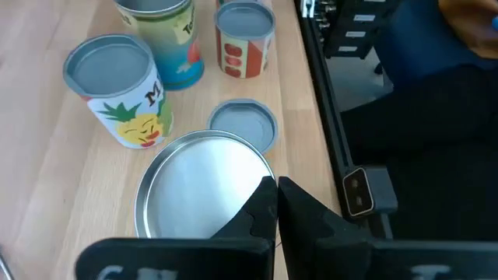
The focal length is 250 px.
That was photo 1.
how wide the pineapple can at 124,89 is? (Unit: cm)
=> roughly 6.1 cm
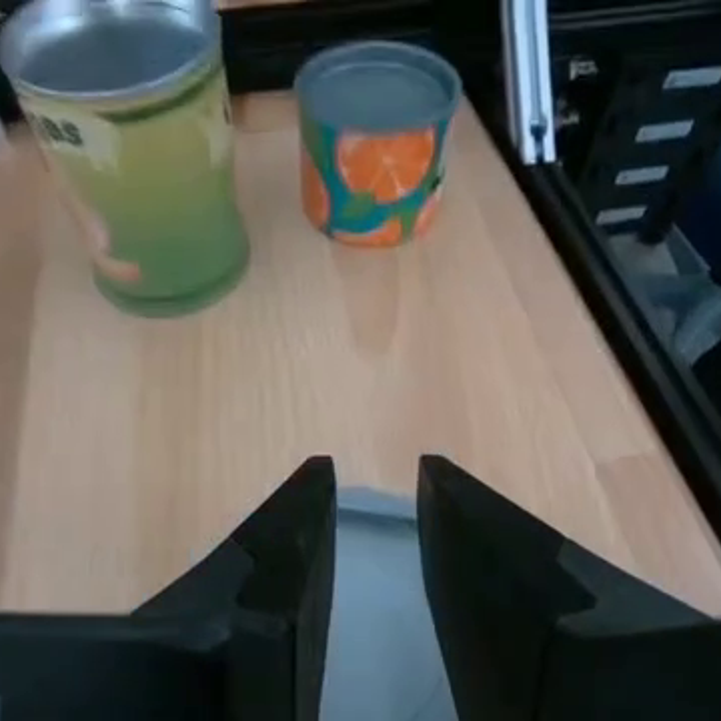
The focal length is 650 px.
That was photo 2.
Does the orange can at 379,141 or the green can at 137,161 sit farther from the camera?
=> My answer is the orange can.
